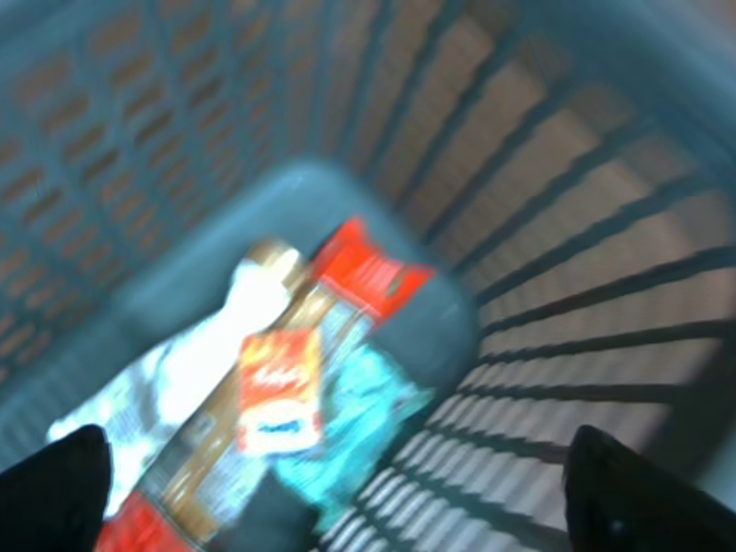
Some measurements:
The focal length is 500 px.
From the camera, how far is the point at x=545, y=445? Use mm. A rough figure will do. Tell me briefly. Maybe 236 mm.
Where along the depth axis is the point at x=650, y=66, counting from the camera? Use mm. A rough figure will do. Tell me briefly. Looks like 211 mm.
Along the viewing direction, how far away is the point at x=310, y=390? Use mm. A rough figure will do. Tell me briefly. Estimated at 329 mm.
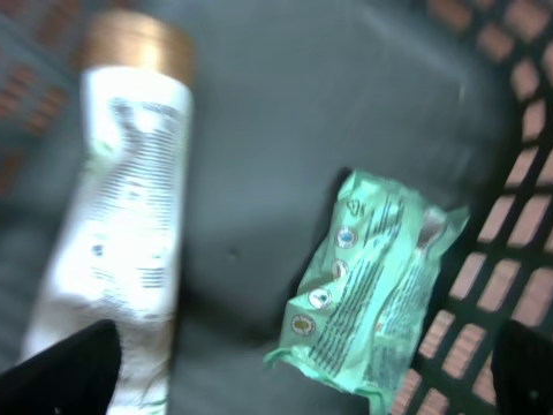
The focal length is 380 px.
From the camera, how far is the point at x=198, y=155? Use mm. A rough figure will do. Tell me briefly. Maybe 224 mm.
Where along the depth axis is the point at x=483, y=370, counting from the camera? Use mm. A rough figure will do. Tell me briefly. Looks like 160 mm.
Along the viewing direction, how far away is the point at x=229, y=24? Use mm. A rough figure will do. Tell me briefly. Estimated at 229 mm.
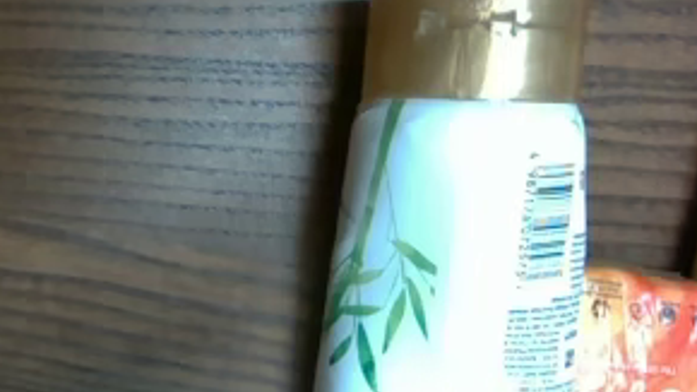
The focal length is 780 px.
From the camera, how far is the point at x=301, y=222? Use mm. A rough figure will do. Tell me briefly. Maybe 213 mm.
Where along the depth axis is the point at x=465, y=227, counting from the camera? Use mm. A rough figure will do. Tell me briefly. Looks like 177 mm.
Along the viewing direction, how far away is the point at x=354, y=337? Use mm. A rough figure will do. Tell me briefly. Estimated at 186 mm.
